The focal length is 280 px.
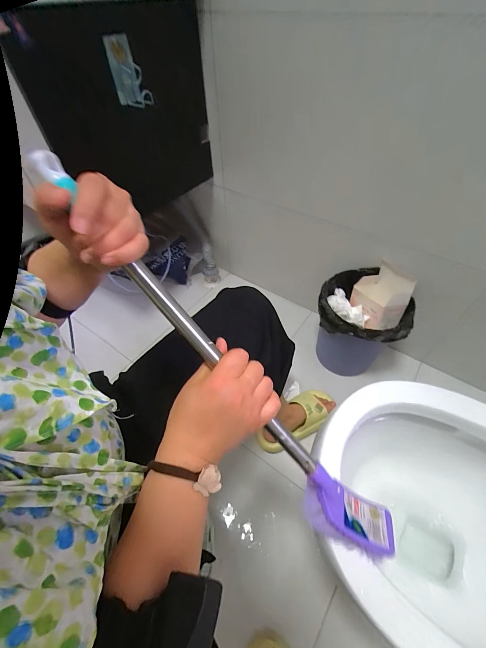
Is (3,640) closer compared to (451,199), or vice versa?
(3,640)

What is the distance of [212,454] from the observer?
260mm

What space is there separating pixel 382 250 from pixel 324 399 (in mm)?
506

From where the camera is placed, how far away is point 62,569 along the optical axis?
173 mm

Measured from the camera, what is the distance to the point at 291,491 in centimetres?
72.5

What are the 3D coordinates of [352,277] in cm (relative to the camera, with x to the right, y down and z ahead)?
(32.8, -13.8, 83.9)

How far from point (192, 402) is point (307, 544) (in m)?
0.621

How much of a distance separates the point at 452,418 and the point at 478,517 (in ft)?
0.650

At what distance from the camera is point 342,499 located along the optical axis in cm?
33.8

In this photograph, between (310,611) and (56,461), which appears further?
(310,611)

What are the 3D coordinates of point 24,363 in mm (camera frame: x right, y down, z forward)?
(-166, 30, 214)

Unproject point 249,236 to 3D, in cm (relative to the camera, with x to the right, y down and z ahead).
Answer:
(2.5, -33.4, 106.8)

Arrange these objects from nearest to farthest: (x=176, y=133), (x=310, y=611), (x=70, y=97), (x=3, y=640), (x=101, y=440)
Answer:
1. (x=3, y=640)
2. (x=101, y=440)
3. (x=310, y=611)
4. (x=70, y=97)
5. (x=176, y=133)

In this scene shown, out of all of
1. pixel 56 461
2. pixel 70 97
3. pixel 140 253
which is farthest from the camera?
pixel 70 97

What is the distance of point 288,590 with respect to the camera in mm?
612

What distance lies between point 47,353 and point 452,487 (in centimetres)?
66.1

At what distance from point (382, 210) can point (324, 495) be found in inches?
28.73

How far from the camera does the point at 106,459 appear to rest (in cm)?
22.7

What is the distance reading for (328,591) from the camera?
1.964 feet

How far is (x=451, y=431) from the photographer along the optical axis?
1.583ft

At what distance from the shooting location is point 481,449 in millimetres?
473

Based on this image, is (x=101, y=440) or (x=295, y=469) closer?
(x=101, y=440)

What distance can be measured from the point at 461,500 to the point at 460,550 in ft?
0.282
